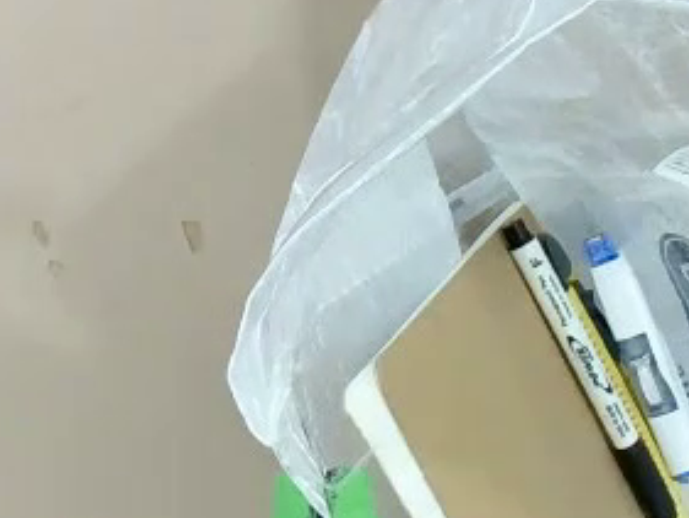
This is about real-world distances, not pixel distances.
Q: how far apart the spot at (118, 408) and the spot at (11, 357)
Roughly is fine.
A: Just about 47 millimetres.
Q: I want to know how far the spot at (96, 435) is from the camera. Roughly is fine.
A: About 332 millimetres.
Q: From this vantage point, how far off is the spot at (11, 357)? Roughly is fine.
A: 327 millimetres or so.
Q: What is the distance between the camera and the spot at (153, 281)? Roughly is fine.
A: 338 millimetres, roughly.
